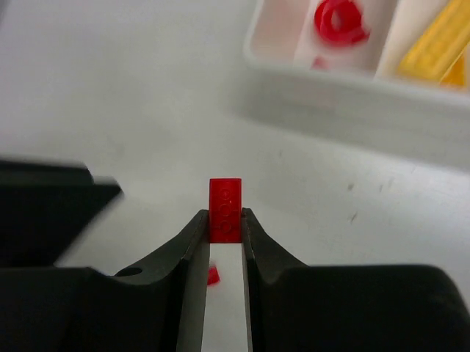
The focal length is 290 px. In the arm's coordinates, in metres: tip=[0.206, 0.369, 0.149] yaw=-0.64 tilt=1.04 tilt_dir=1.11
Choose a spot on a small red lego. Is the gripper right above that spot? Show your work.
Small red lego: pixel (224, 190)
Spot straight below the gripper: (226, 215)
Offset right in the picture: about 0.000 m
Offset up in the picture: about 0.013 m
Picture right, in the arm's axes = (cos(yaw), sin(yaw)) = (cos(-0.64), sin(-0.64)) = (0.802, -0.597)
Picture up, in the arm's axes = (-sin(yaw), cos(yaw)) = (0.597, 0.802)
Move = offset right * picture right + offset up * picture up = 0.000 * (0.802, -0.597) + 0.013 * (0.597, 0.802) = (0.008, 0.010) m
Goal = tip + move = (0.206, 0.369) + (0.008, 0.010) = (0.214, 0.379) m
Distance to move = sqrt(0.008^2 + 0.010^2) = 0.013 m
Lined up (within 0.02 m)? 0.013 < 0.02, so yes
